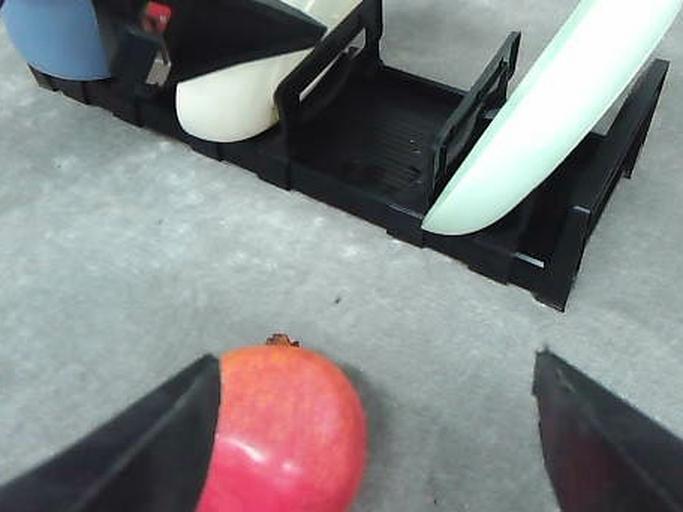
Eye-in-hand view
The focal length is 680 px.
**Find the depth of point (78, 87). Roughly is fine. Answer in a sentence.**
In this image, the depth of point (78, 87) is roughly 0.47 m.

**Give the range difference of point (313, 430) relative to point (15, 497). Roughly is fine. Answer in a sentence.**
The offset in depth of point (313, 430) relative to point (15, 497) is 0.17 m.

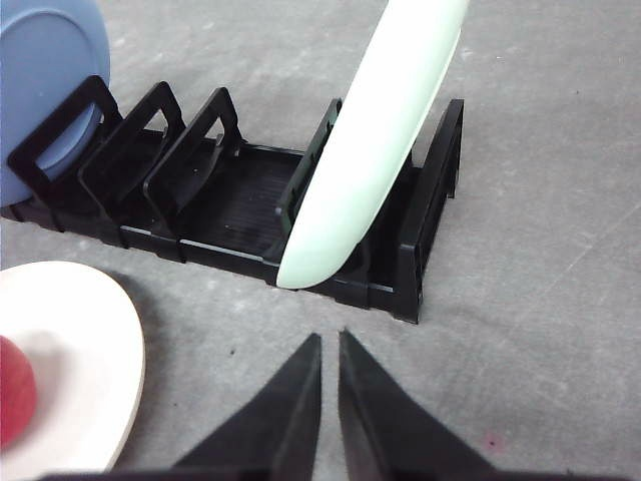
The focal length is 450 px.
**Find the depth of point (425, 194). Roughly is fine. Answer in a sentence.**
In this image, the depth of point (425, 194) is roughly 0.24 m.

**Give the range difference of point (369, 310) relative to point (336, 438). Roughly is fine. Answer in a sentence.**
The offset in depth of point (369, 310) relative to point (336, 438) is 0.04 m.

